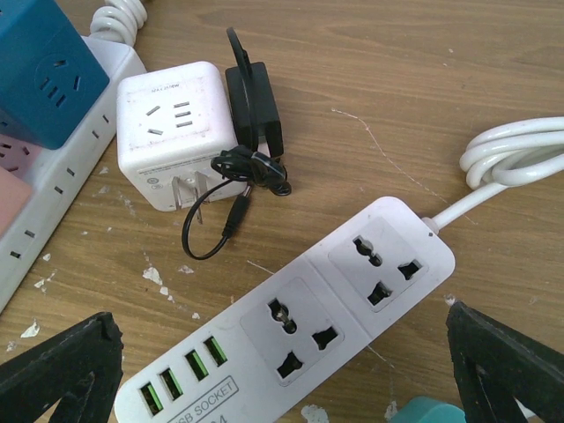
> With a reach of 9.1 centimeters from the fingertips, would the gripper be unable to touch the white cube adapter @ [174, 125] without moving the arm?
(a) No
(b) Yes
(b) Yes
> Say whether the white cube adapter @ [174, 125] appears up or down from the white power strip @ [245, 367] in the image.
(a) up
(b) down
(a) up
> Seen in this image, does the gripper lie right or left of the white power strip @ [245, 367]?
(a) left
(b) right
(b) right
